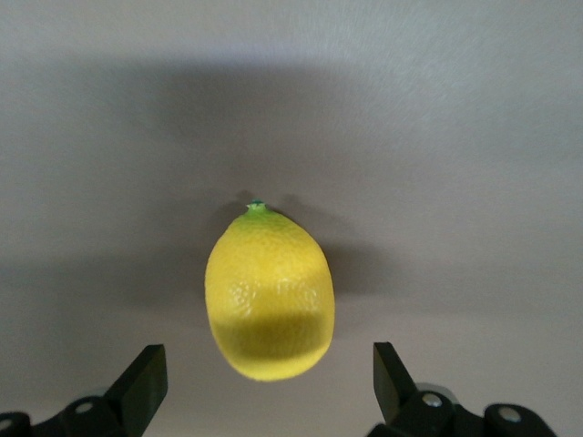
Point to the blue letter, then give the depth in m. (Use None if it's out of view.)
None
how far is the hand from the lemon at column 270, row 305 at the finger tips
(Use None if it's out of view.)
0.021m
